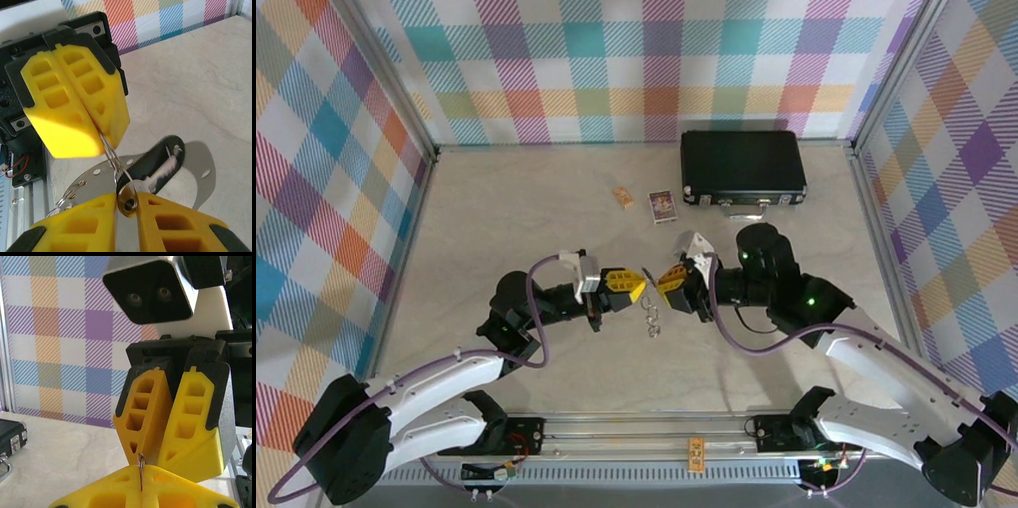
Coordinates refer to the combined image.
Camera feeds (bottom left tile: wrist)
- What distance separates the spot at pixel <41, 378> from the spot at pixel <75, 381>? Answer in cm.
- about 12.5 cm
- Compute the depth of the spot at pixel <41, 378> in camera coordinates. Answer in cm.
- about 83.1 cm
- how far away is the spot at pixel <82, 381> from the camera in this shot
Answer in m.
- about 0.795 m
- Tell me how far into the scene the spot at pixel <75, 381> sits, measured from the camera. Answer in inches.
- about 31.6 in
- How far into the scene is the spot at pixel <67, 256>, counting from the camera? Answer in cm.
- about 69.8 cm
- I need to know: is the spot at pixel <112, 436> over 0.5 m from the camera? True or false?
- true
